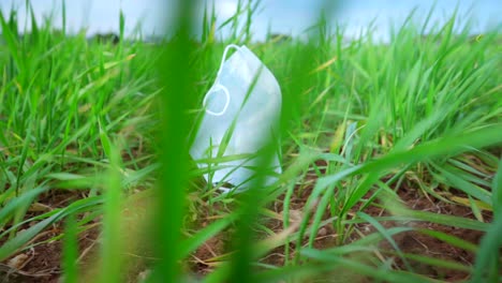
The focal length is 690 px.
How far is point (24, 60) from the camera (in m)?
0.781
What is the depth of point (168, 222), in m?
0.353
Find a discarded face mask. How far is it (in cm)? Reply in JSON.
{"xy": [239, 122], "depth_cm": 74.6}
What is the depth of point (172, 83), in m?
0.331
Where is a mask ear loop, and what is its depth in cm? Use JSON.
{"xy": [219, 85], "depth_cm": 74.1}
